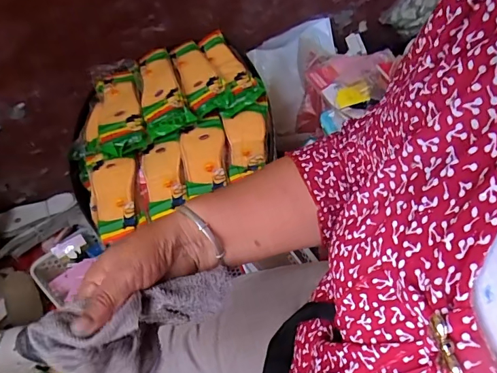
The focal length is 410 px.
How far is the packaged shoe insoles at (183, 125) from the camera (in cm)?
73.9
